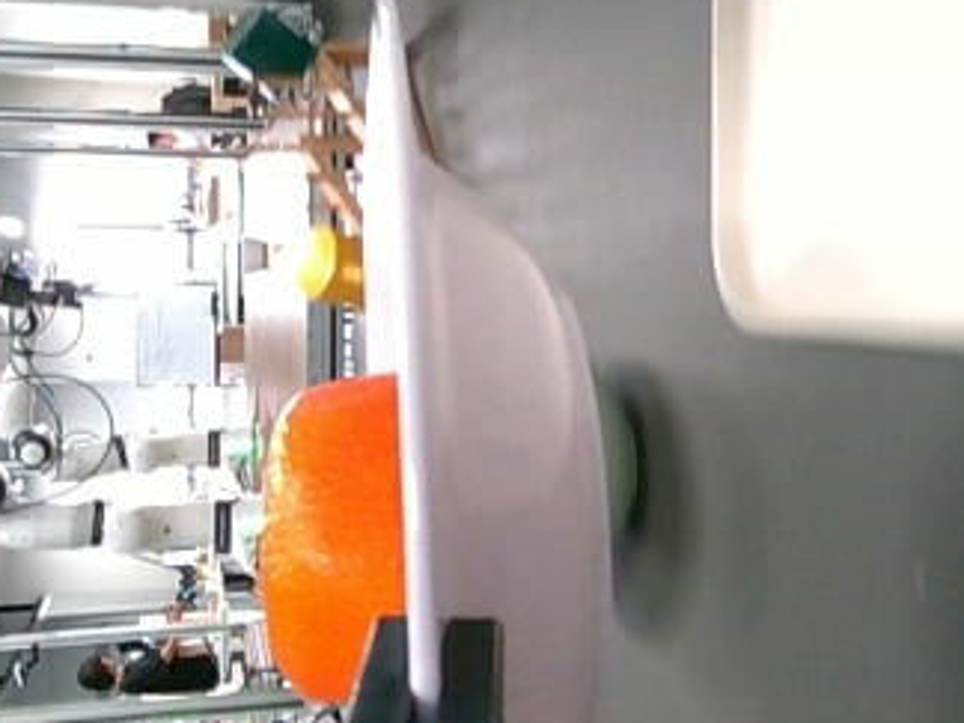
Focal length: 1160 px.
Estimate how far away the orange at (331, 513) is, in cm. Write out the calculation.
Physical span ≈ 5.7 cm
Edges: (331, 382), (331, 700)
Span in pixels = 700 - 382 = 318 px
Depth = focal length · physical span / span in pixels = 1160 · 5.7 / 318 = 20.8 cm
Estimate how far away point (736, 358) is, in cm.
45.6
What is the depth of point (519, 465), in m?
0.174
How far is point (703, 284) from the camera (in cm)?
48.6
